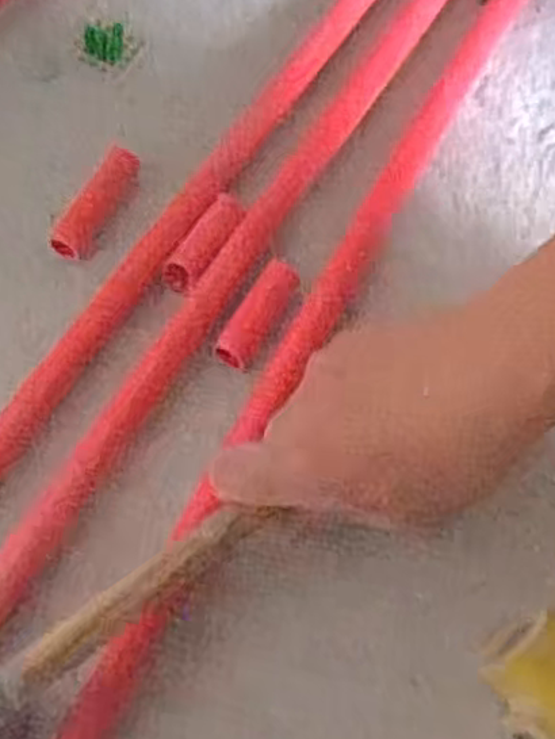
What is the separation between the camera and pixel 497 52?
0.587 metres

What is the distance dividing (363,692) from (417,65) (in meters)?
0.365

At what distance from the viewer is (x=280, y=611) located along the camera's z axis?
445mm

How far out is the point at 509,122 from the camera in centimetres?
57.0

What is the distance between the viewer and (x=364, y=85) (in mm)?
563

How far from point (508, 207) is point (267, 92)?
0.160 m

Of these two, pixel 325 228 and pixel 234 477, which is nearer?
pixel 234 477

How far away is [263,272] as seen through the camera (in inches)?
19.45

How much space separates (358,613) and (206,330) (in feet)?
0.517

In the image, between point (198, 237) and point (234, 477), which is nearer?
point (234, 477)

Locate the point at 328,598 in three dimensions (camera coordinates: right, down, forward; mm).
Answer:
(23, 107, 449)

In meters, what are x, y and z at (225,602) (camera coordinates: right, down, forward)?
(-0.025, 0.108, 0.443)

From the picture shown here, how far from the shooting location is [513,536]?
1.520ft

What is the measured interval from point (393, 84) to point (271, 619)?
32.4 centimetres

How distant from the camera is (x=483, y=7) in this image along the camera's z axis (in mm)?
598

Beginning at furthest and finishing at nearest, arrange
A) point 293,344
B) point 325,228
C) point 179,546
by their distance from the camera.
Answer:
point 325,228 > point 293,344 > point 179,546

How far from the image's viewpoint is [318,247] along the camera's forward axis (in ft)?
1.694

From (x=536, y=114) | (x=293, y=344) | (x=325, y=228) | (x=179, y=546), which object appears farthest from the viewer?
(x=536, y=114)

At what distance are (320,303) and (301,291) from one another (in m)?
0.030

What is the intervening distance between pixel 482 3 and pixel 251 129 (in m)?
0.193

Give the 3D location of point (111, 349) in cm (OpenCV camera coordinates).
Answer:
(-8.5, -1.0, 46.8)

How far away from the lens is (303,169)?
20.84 inches

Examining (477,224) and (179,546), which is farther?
(477,224)
